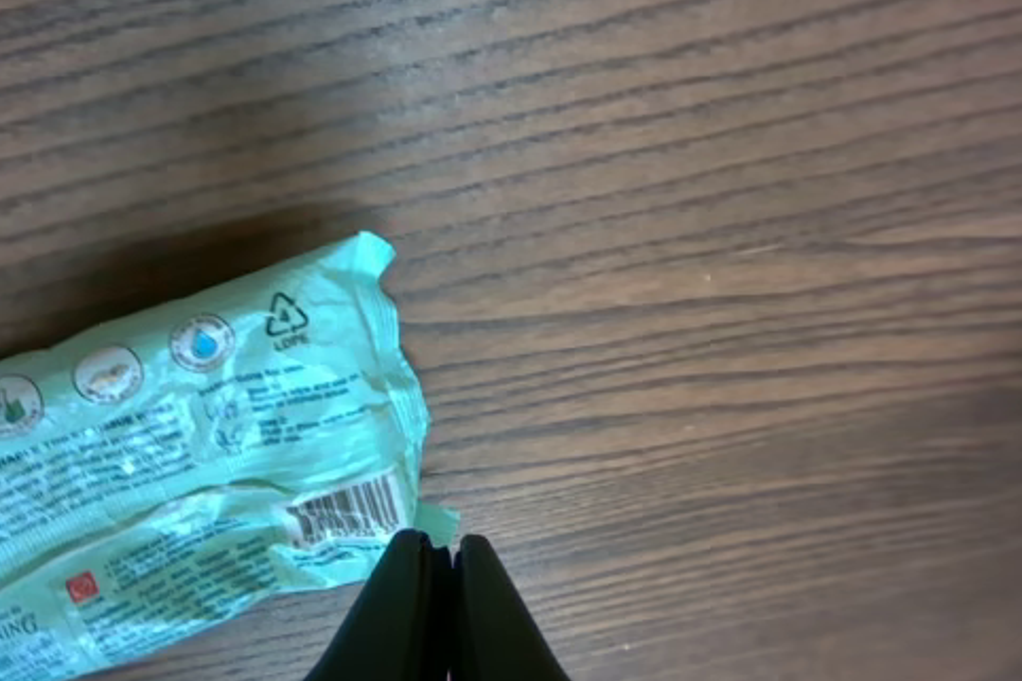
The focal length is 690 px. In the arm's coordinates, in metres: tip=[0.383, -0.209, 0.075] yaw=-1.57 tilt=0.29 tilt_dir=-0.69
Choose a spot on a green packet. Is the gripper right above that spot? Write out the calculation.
Green packet: at (60, 505)
Going straight down, the gripper lands at: (384, 410)
Error right in the image ≈ -0.068 m
Error up in the image ≈ -0.015 m
Image right, in the arm's axes = (cos(yaw), sin(yaw)) = (cos(-1.57), sin(-1.57)) = (0.001, -1.000)
Image up, in the arm's axes = (-sin(yaw), cos(yaw)) = (1.000, 0.001)
Move = error right × image right + error up × image up = -0.068 × (0.001, -1.000) + (-0.015) × (1.000, 0.001) = (-0.015, 0.068) m
New position = tip + move = (0.383, -0.209) + (-0.015, 0.068) = (0.368, -0.141) m
Distance to move = √((-0.015)² + 0.068²) = 0.070 m
Lined up (within 0.02 m)? 0.070 ≥ 0.02, so no
